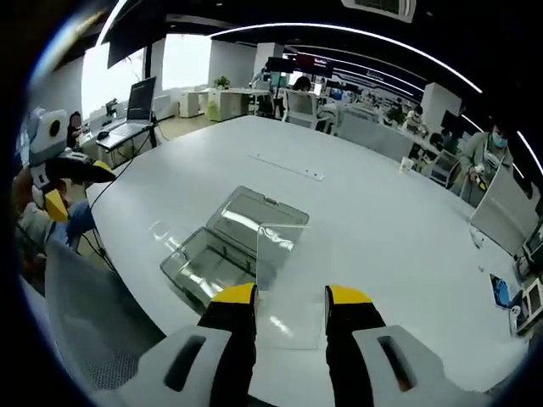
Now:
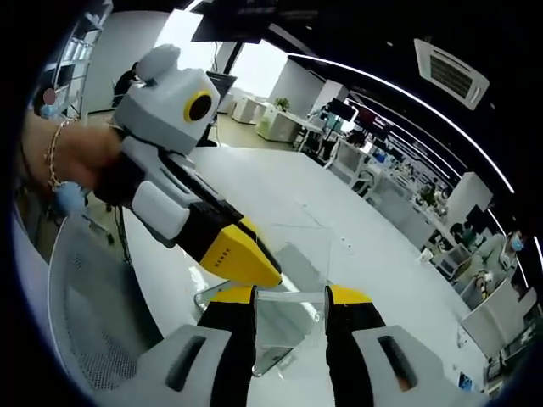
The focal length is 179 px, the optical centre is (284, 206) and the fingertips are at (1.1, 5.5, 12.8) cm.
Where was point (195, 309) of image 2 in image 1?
[173, 280]
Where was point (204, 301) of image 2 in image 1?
[173, 267]
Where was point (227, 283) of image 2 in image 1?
[195, 239]
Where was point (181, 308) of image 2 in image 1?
[161, 285]
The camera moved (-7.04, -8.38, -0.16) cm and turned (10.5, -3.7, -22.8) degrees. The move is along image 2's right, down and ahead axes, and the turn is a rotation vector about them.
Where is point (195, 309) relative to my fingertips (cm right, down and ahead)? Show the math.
Match in image 1: (173, 280)
Lens distortion: too large to triangulate
Depth ≈ 24.8 cm
Right of the camera ≈ -15.7 cm
Down from the camera ≈ 18.0 cm
Offset = (right, down, depth) − fingertips = (-15.7, 18.0, 24.8) − (1.1, 5.5, 12.8) = (-16.8, 12.5, 12.0) cm
Would closing now pinch that exact spot? no
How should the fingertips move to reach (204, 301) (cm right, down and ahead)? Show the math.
Match in image 1: (173, 267)
Lens distortion: too large to triangulate
Depth ≈ 24.0 cm
Right of the camera ≈ -13.2 cm
Down from the camera ≈ 15.4 cm
Offset = (right, down, depth) − fingertips = (-13.2, 15.4, 24.0) − (1.1, 5.5, 12.8) = (-14.3, 9.9, 11.2) cm
Would closing now pinch that exact spot? no
